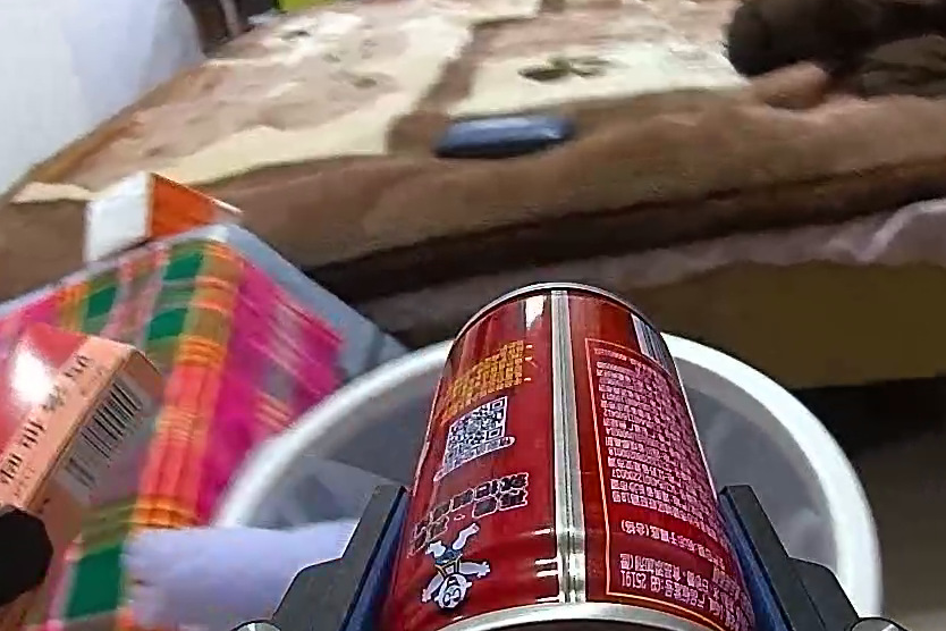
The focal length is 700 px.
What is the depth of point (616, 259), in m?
0.574
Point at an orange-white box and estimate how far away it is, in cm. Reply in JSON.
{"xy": [70, 410], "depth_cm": 13.1}
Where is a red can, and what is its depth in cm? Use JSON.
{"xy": [568, 625], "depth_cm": 7.3}
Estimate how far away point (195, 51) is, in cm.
225.1
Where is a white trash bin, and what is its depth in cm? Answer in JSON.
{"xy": [783, 456], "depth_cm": 25.1}
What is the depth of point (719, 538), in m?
0.092
